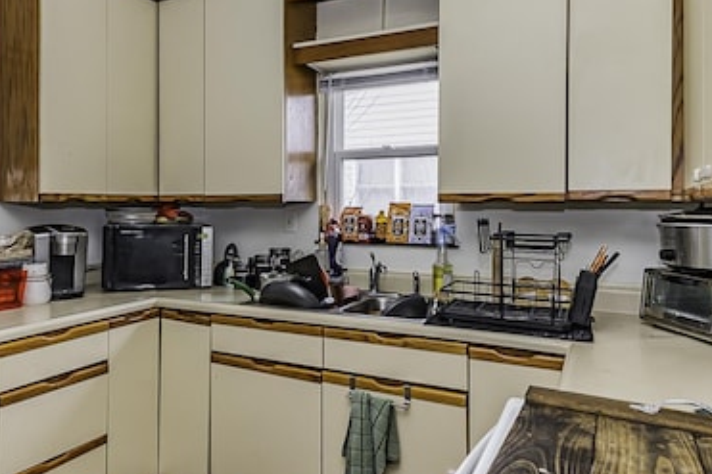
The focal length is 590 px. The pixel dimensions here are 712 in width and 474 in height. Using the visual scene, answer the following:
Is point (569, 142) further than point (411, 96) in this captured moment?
No

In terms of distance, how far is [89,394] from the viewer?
7.38ft

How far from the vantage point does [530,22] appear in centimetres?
221

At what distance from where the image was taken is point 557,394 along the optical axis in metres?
1.29

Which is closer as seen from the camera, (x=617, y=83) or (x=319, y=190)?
(x=617, y=83)

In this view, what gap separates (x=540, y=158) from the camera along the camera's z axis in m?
2.25

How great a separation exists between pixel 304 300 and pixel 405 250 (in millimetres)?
636

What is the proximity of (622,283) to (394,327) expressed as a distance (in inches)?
38.9

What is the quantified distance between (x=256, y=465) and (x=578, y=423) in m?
1.61

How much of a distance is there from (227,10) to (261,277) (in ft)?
4.33

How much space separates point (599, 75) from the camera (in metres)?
2.13

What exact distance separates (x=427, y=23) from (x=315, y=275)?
1177 millimetres

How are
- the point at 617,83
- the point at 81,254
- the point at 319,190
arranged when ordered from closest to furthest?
1. the point at 617,83
2. the point at 81,254
3. the point at 319,190

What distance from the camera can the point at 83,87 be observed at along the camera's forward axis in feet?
8.45

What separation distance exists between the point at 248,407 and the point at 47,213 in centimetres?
143

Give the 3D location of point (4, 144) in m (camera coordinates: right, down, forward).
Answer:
(-1.57, -0.41, 2.47)

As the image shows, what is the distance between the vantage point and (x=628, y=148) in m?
2.11

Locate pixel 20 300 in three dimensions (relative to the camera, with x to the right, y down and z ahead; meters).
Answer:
(-1.38, 0.26, 2.30)

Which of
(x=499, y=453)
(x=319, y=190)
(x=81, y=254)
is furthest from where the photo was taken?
(x=319, y=190)

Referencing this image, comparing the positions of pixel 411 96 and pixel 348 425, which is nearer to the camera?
pixel 348 425

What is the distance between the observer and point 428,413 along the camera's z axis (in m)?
2.10

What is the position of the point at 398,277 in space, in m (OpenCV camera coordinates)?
(0.19, 0.19, 2.80)

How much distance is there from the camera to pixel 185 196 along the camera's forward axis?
2970 millimetres
